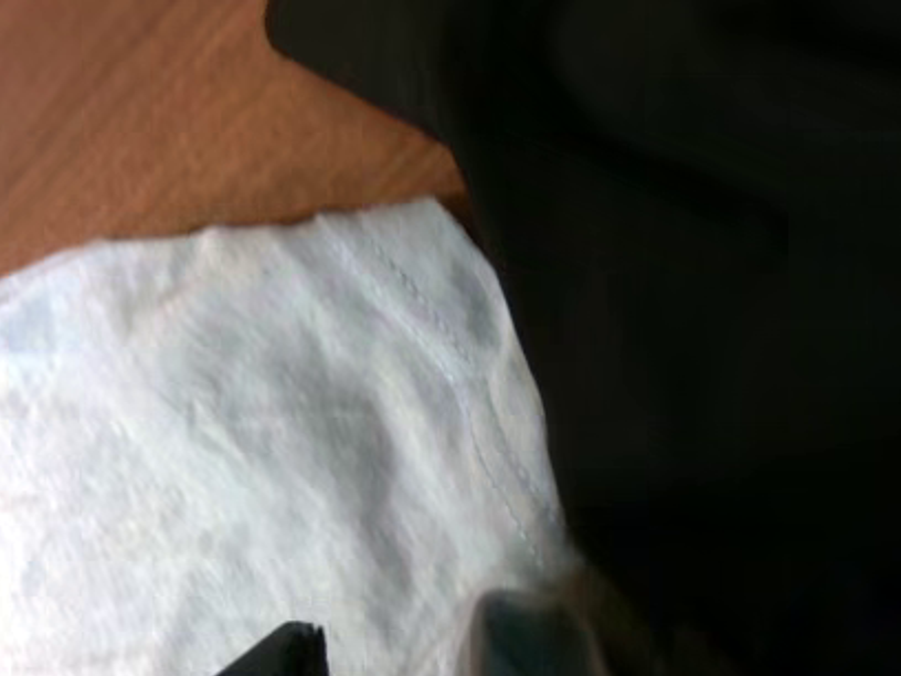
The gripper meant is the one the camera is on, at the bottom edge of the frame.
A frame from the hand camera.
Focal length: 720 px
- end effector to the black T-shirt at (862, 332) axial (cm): 2.6
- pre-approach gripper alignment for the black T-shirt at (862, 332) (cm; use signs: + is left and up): [-5.2, +3.7]
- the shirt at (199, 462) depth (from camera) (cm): 17.1
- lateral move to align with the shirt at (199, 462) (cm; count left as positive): +7.2
